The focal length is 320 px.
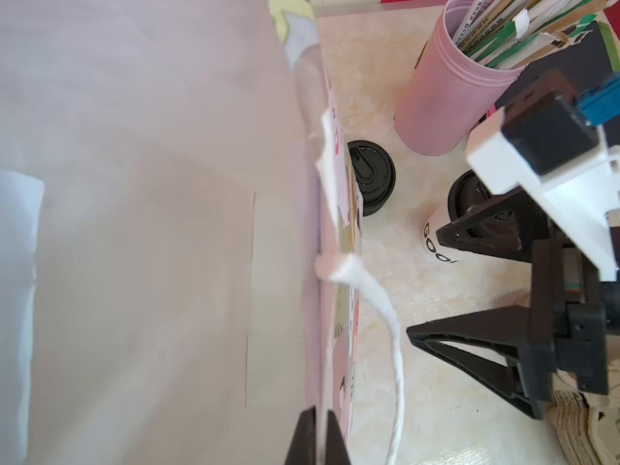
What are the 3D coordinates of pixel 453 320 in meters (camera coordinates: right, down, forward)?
(0.084, 0.048, 0.188)

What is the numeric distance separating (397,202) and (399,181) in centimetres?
3.1

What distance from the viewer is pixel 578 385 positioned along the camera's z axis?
0.557 feet

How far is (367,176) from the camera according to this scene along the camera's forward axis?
41.0 cm

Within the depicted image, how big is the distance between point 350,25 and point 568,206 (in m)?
0.493

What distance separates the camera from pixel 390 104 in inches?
19.62

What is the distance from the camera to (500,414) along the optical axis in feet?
1.260

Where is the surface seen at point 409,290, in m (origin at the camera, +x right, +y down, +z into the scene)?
(0.129, 0.070, 0.419)

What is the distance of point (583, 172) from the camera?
14.0 centimetres

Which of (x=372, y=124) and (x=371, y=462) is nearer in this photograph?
(x=371, y=462)

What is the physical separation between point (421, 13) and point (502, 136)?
52.0cm

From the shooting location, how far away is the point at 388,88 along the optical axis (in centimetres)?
50.8

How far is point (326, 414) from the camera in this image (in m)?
0.082

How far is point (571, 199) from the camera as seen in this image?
0.152 metres

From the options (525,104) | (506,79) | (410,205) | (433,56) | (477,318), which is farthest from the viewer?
(410,205)

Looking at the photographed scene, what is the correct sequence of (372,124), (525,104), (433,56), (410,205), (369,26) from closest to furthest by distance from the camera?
(525,104), (433,56), (410,205), (372,124), (369,26)

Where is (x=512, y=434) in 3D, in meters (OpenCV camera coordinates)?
(0.243, 0.226, 0.379)

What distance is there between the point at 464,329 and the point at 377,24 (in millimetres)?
521

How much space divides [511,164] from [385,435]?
0.328 metres

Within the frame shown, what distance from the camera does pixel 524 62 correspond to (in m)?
0.314

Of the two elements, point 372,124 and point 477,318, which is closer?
point 477,318

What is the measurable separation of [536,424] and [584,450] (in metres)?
0.068

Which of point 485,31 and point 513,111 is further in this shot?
point 485,31
